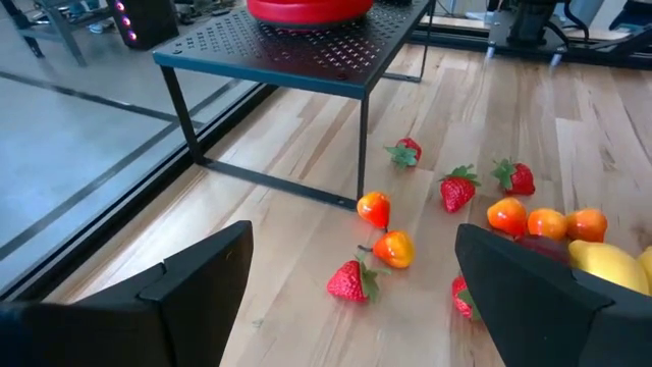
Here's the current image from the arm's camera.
Q: How far apart are the spot at (598, 109) and the spot at (224, 273) in real space, point to point?
A: 57.6 cm
Q: What depth would a depth sensor at the camera report for the spot at (598, 109)?
A: 46.4 cm
Q: Quick one: the spot at (394, 263) nearer the lens than the spot at (110, 25)?
A: yes
Q: distance camera the spot at (231, 124)
A: 45.7 cm
Q: Kindly provide the distance between the spot at (617, 97) and the spot at (394, 263).
A: 47.2 cm
